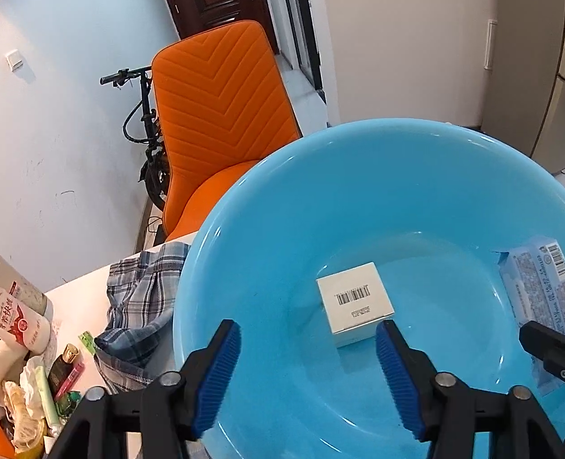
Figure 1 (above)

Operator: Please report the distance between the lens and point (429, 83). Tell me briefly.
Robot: 120.3 cm from the camera.
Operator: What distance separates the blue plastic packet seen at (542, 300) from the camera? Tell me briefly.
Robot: Around 9.3 cm.
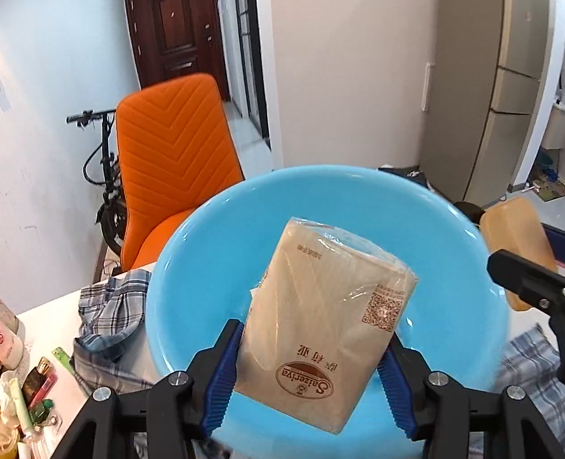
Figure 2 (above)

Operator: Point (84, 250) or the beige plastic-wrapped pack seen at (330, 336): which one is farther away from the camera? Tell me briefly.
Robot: Point (84, 250), I'd say.
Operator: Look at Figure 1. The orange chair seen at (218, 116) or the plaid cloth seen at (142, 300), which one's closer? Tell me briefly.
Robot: Going with the plaid cloth.
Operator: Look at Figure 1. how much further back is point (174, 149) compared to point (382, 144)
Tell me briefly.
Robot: 58.2 cm more distance.
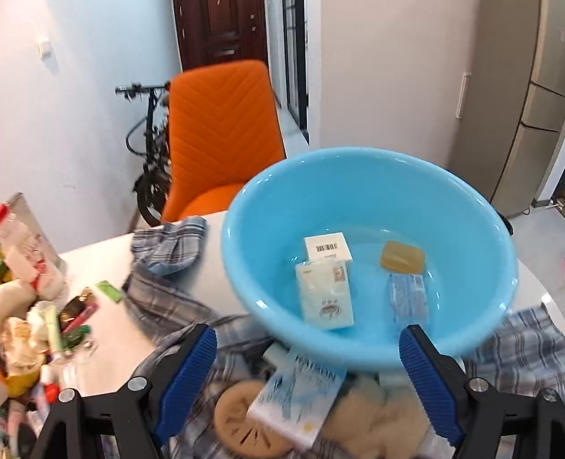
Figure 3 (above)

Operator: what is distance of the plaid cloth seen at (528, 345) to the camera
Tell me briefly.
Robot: Estimated at 22.4 cm.
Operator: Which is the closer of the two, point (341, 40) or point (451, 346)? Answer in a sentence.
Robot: Point (451, 346) is closer.
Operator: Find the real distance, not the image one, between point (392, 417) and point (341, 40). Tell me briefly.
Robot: 147.7 cm or so.
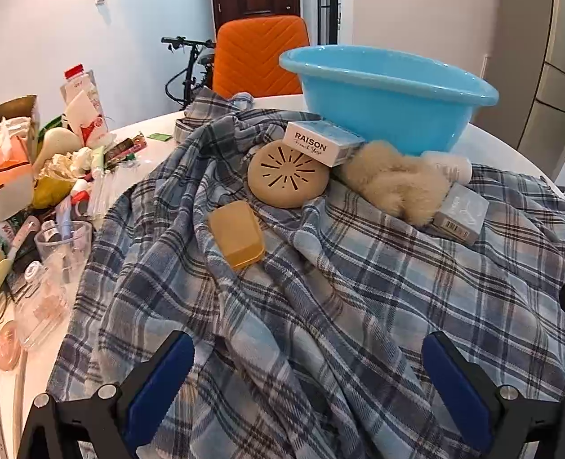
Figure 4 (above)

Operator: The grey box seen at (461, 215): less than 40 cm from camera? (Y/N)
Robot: Y
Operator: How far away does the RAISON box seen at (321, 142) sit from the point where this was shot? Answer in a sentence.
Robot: It's roughly 23.4 cm from the lens.
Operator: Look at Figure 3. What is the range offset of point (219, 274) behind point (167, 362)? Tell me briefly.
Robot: Roughly 29.8 cm farther from the camera.
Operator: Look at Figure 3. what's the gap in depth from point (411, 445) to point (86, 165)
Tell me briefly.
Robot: About 96.9 cm.
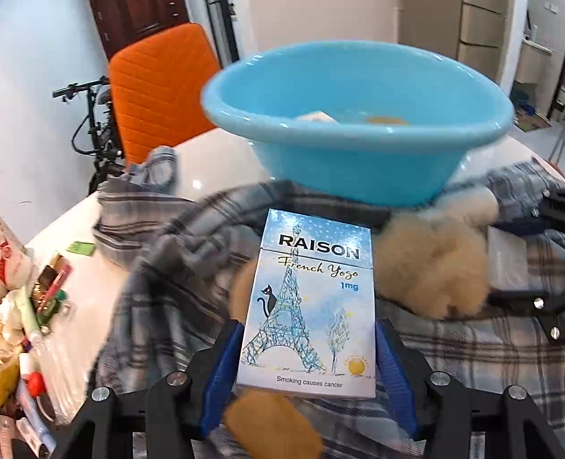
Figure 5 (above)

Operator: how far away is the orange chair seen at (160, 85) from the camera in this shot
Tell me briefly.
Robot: 77.7 cm, roughly.
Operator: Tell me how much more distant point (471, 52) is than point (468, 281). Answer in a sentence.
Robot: Point (471, 52) is farther by 86.9 cm.
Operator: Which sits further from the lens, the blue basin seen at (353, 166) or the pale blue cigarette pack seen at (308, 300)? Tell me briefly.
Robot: The blue basin, I'd say.
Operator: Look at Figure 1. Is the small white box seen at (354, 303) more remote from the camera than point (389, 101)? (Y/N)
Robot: N
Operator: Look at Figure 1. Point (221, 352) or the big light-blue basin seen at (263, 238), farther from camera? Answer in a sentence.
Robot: It would be the big light-blue basin seen at (263, 238).
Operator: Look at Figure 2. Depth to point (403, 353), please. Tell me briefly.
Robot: Maybe 8.4 cm.
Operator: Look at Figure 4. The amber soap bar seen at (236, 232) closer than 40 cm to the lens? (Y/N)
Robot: Y
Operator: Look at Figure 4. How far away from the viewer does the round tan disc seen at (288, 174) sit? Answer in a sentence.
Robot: Its depth is about 27.3 cm.
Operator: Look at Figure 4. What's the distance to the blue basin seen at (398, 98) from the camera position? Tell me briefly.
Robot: Somewhere near 24.2 cm.
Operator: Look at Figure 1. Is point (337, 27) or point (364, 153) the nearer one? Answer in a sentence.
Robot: It's point (364, 153).
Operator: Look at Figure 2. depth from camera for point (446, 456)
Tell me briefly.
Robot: Roughly 3.8 cm.
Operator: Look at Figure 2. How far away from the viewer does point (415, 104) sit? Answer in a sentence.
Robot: It's roughly 147.6 cm from the lens.
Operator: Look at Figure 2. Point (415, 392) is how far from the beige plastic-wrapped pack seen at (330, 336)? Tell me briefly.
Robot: Somewhere around 3.8 cm.
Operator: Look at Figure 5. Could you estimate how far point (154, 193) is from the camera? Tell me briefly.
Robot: About 24.6 cm from the camera.
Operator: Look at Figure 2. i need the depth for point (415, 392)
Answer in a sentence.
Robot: The depth is 6.4 cm.
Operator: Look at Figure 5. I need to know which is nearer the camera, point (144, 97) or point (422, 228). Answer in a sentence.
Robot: Point (422, 228) sits closer.
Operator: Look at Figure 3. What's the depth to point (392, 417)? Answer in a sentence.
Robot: The depth is 18.6 cm.
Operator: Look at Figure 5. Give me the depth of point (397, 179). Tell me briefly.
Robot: Roughly 19.7 cm from the viewpoint.
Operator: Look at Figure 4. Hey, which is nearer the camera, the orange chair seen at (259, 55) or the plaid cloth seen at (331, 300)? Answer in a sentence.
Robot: The nearer one is the plaid cloth.
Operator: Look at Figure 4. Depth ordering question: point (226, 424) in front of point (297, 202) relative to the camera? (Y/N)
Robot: Y
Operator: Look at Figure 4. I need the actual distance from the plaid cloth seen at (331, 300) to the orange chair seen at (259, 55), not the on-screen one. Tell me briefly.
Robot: Somewhere around 105.2 cm.
